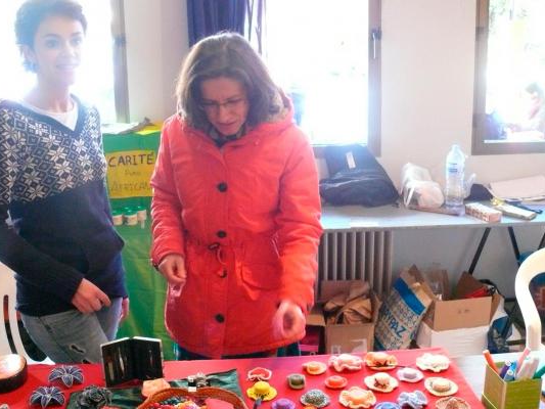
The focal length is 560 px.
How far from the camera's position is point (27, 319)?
136 cm

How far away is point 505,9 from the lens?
2900 mm

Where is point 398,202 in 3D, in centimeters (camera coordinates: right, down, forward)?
(62, -1, 277)

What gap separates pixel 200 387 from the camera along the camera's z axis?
1042 millimetres

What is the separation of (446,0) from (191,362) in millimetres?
2362

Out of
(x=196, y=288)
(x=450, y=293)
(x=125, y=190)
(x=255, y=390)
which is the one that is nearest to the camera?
(x=255, y=390)

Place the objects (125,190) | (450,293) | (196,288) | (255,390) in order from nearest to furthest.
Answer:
(255,390) → (196,288) → (125,190) → (450,293)

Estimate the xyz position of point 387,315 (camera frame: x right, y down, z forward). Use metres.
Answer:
(0.55, 0.54, 2.70)

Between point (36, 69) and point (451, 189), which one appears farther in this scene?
point (451, 189)

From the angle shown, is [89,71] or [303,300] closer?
[303,300]

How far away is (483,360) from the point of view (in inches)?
49.1

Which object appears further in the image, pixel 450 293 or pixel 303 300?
pixel 450 293

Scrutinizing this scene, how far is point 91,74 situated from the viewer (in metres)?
2.82

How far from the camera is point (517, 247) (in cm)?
308

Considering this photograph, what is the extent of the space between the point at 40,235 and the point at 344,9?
7.03ft

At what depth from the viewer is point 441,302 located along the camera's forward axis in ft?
8.24

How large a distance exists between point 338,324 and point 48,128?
5.65 ft

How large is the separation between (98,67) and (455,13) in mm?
1831

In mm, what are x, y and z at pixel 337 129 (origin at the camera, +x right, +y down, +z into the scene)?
(354, -406, 3019)

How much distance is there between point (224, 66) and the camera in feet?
3.92

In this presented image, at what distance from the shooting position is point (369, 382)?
1.14m

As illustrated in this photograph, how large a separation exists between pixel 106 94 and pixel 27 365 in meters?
1.91

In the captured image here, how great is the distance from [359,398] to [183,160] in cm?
65
